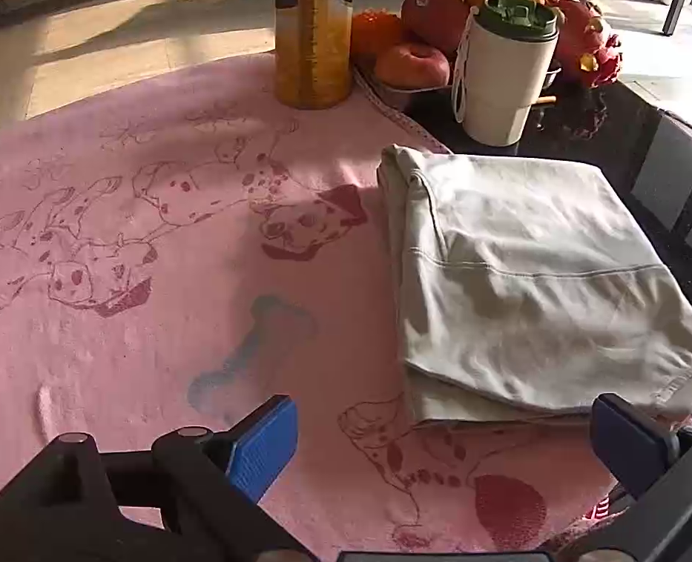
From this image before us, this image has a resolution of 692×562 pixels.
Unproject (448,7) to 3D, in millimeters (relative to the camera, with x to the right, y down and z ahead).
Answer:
(103, -303, 550)

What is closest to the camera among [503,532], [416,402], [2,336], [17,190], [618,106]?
[503,532]

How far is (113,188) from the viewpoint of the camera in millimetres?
504

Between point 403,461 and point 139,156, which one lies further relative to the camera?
point 139,156

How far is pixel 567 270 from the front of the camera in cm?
39.1

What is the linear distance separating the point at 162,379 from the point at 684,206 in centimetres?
52.4

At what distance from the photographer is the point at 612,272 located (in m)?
0.39

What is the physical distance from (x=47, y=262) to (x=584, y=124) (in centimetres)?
59.6

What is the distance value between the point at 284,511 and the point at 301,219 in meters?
0.25

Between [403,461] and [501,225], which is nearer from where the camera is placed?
[403,461]

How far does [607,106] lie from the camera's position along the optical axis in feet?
2.08

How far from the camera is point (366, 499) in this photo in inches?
12.29

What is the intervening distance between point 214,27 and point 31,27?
0.87 metres

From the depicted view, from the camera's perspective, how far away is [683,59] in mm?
1658

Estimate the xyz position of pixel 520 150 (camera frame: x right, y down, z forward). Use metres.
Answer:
(0.183, -0.141, 0.556)

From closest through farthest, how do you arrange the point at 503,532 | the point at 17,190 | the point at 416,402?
1. the point at 503,532
2. the point at 416,402
3. the point at 17,190

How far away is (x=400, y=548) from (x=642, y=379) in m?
0.19

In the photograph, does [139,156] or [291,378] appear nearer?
[291,378]

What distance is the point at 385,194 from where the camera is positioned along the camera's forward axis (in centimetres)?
46.3

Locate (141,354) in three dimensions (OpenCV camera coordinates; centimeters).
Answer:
(-15.1, 5.3, 38.1)

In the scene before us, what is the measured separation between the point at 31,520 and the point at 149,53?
5.691 ft

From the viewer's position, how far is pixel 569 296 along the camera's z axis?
14.86 inches

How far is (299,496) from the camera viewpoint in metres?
0.31
